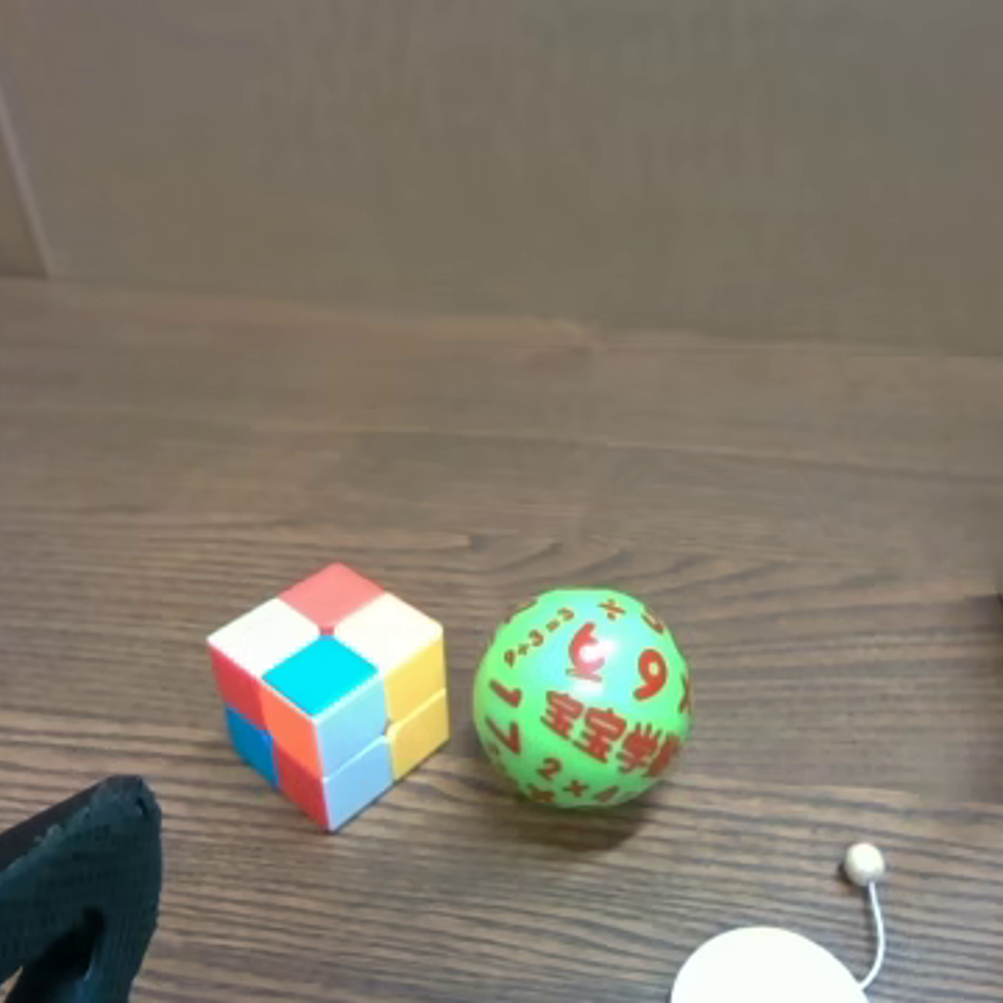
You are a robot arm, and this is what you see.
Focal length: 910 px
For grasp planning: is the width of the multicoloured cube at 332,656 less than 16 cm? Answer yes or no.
yes
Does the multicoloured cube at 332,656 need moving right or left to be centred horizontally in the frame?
right
